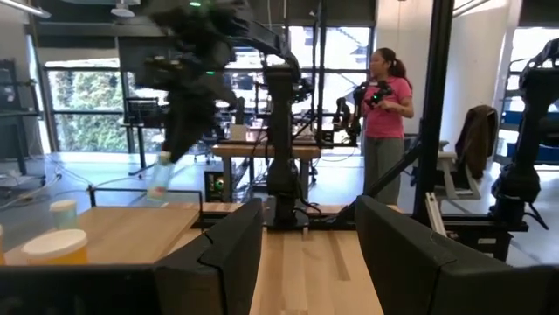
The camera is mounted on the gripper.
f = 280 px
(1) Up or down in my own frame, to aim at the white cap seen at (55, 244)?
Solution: down
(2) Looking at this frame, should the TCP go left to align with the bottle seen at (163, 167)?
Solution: yes
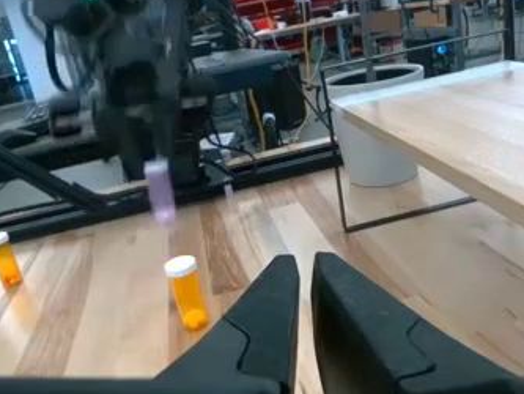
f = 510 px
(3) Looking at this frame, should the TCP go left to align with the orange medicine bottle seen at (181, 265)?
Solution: yes
